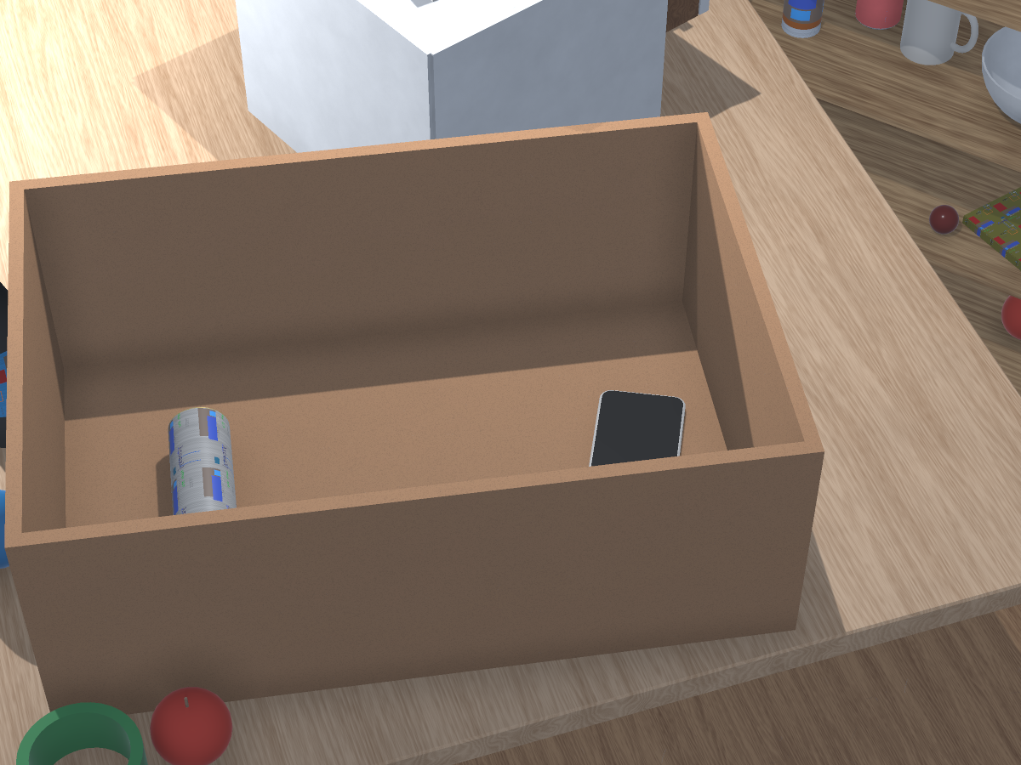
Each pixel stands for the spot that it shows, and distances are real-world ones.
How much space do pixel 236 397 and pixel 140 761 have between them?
0.419 m

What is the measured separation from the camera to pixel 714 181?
1.780 meters

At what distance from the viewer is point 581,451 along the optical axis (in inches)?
72.81

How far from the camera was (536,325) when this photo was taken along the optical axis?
195.7 centimetres

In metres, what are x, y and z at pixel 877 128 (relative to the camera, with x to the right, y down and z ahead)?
(0.566, -0.392, 3.243)

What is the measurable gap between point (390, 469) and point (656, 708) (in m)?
1.050

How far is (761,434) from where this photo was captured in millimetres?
1710

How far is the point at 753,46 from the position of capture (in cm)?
225.3

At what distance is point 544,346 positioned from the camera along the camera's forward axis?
1939 mm

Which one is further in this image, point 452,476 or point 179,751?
point 452,476

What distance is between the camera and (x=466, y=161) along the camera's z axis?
1814mm

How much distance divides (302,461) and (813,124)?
0.678 m

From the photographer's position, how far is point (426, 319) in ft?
6.380

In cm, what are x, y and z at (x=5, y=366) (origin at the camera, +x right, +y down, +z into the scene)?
(-42.9, -1.3, 178.8)

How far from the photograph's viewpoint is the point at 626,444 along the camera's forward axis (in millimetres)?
1845

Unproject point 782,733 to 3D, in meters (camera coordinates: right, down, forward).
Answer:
(0.356, 0.459, 2.751)

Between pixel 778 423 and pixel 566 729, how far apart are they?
29.8cm

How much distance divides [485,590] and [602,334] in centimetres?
40.3

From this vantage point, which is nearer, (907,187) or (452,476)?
(452,476)

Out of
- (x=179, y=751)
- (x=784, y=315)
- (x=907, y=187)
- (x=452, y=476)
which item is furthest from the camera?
(x=907, y=187)

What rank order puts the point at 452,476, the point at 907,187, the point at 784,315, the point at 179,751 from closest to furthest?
the point at 179,751 < the point at 452,476 < the point at 784,315 < the point at 907,187

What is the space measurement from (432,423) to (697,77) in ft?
1.847
